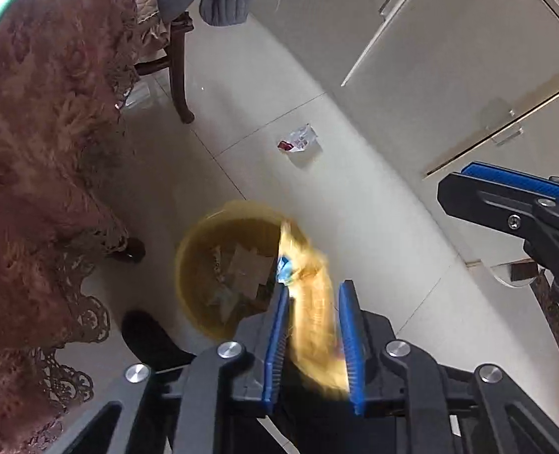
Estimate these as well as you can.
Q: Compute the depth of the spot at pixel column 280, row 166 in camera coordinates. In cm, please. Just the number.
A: 93
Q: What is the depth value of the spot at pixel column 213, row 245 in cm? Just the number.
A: 75
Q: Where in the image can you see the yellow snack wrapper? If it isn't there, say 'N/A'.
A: column 314, row 312
